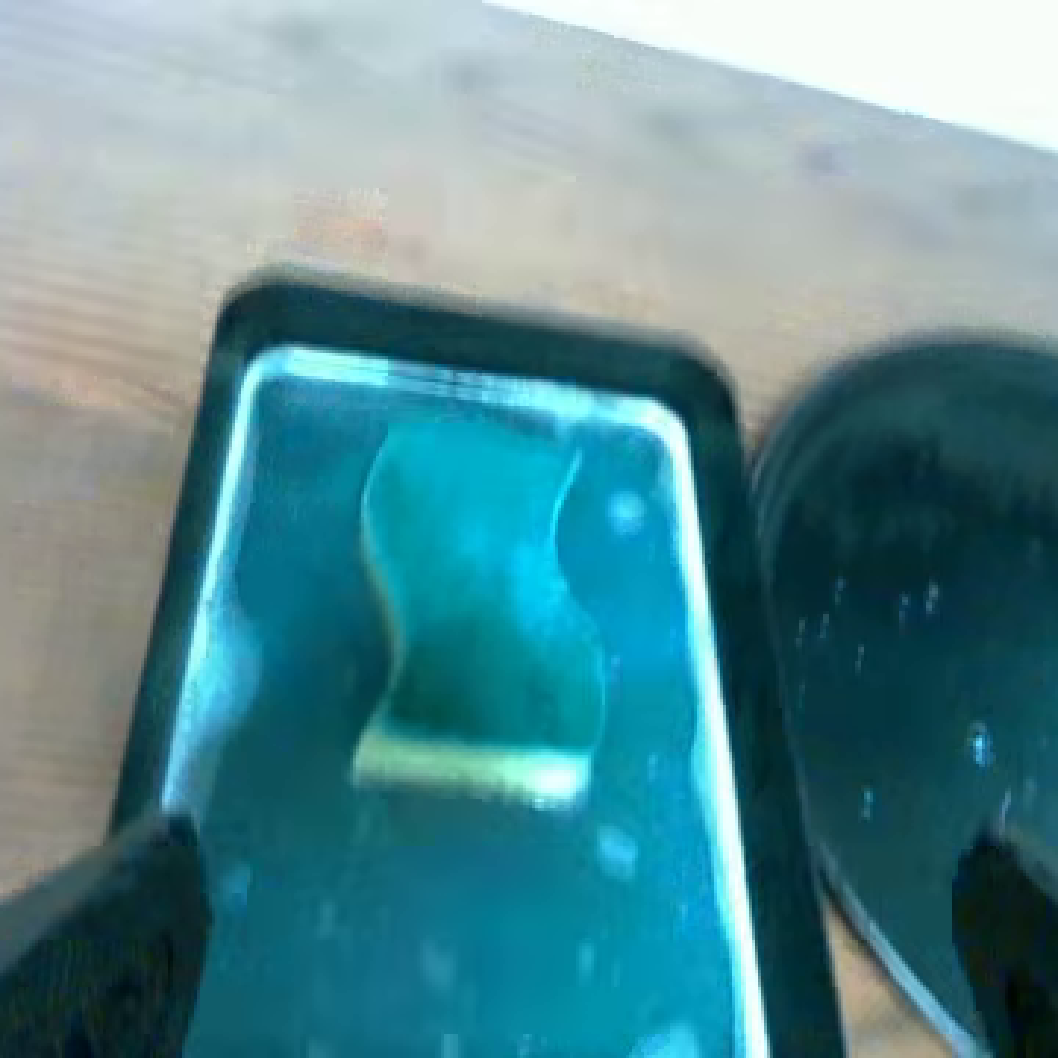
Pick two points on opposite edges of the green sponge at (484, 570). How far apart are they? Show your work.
Actual size: about 12.6 cm
Edge pixels: (477, 795), (489, 425)
Size in the image = sqrt((489 - 477)^2 + (795 - 425)^2) = 370 px
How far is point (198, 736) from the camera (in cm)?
27.1
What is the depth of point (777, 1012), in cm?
26.6
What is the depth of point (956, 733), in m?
0.350
